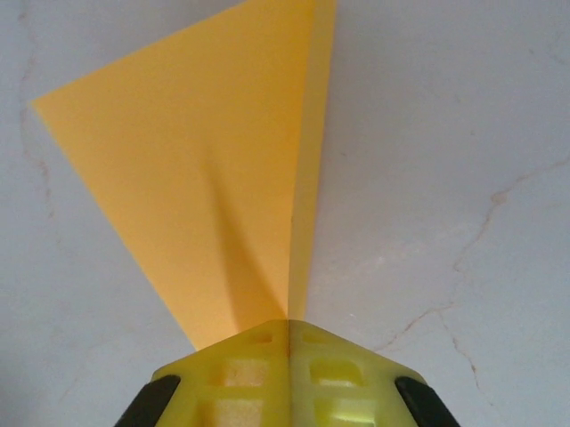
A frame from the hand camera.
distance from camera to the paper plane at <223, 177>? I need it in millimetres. 123 mm
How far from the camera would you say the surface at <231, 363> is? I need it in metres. 0.072 m
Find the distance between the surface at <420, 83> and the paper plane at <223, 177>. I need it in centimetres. 7.0 cm
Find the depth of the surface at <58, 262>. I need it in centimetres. 15.1 cm
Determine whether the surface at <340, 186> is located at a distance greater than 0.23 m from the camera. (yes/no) no
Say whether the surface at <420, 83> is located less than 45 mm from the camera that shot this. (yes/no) no
